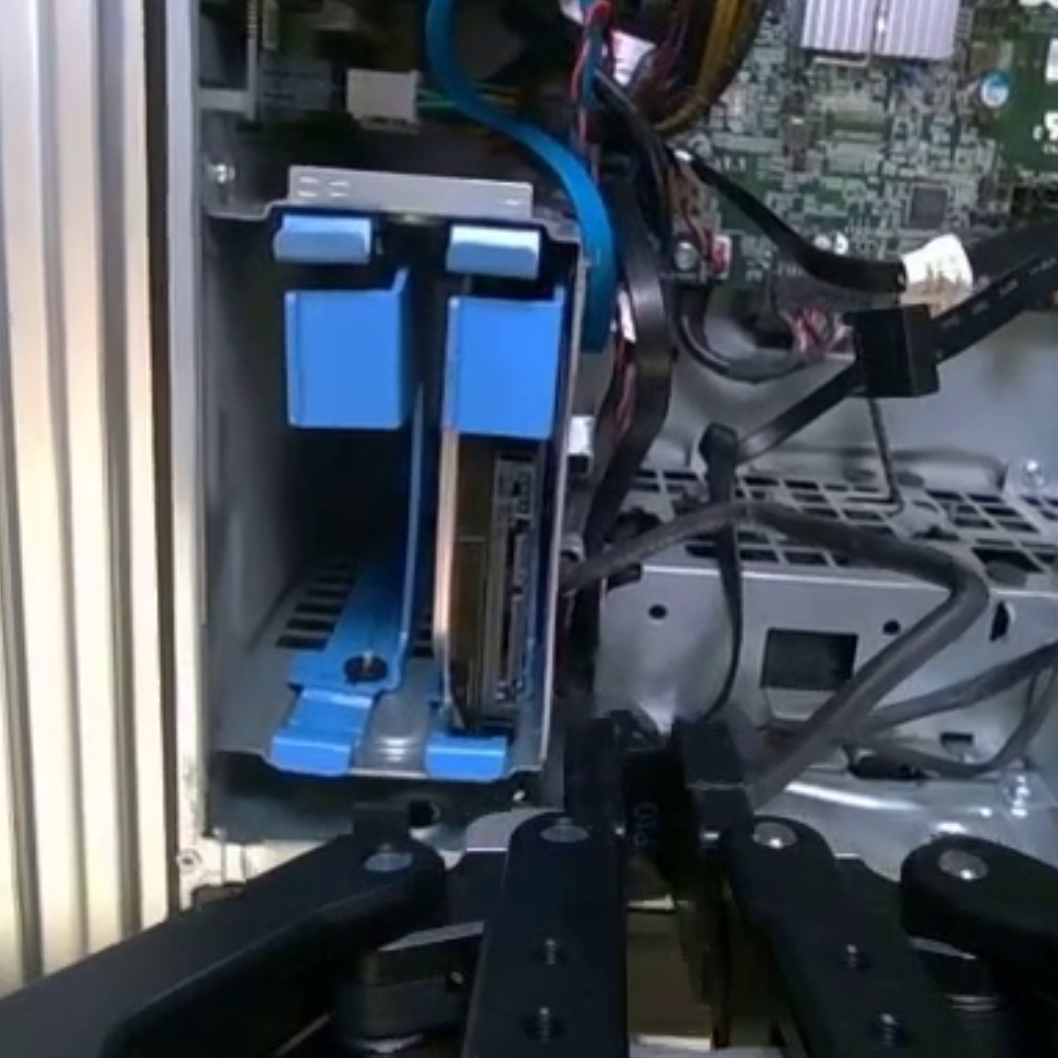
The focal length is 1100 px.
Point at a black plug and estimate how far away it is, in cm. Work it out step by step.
Position in the image: (901, 349)
Opposite edges: (892, 307), (898, 396)
Size in pixels = sqrt((898 - 892)^2 + (396 - 307)^2) = 89 px
Real size: about 1.3 cm
Depth = focal length * real size / size in pixels = 1100 * 1.3 / 89 = 16.1 cm
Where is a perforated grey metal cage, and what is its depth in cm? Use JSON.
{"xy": [973, 556], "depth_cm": 29.7}
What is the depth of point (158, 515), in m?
0.200
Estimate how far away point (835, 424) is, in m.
0.359
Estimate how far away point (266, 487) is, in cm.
26.2
